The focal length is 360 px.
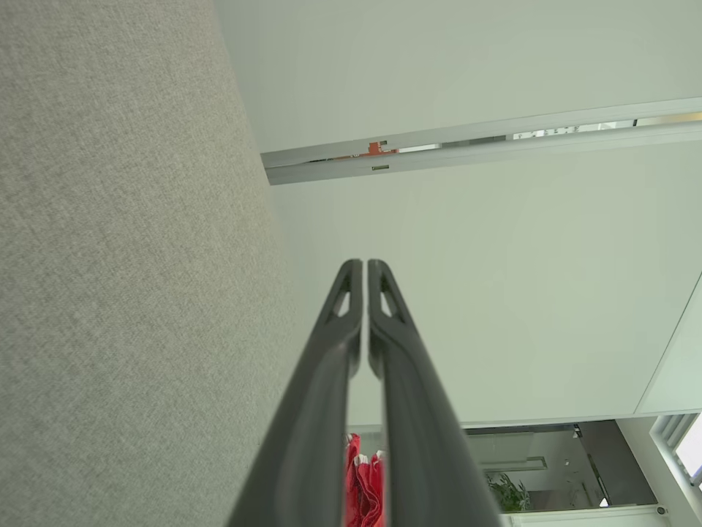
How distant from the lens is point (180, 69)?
0.253 meters

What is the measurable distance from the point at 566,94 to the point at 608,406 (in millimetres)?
978

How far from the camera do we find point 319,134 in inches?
27.45

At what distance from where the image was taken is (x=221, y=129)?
305mm

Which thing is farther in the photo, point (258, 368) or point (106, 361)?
point (258, 368)

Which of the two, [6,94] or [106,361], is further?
[106,361]

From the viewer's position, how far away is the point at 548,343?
97.4 cm

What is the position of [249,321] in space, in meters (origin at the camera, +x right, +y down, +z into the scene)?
(-0.092, 0.052, 0.325)

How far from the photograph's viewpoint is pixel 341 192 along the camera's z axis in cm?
76.6

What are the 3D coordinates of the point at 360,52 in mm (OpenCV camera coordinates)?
(17, -372, 609)

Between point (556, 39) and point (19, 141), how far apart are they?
0.728 m

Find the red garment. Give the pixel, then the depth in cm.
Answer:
(363, 490), 58.4 cm

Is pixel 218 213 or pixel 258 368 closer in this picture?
pixel 218 213

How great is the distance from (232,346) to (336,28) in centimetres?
56.2

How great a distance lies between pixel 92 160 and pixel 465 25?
0.620 m

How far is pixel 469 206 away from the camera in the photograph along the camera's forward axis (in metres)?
0.760

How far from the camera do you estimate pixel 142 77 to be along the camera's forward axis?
0.212m

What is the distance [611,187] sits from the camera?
719 mm
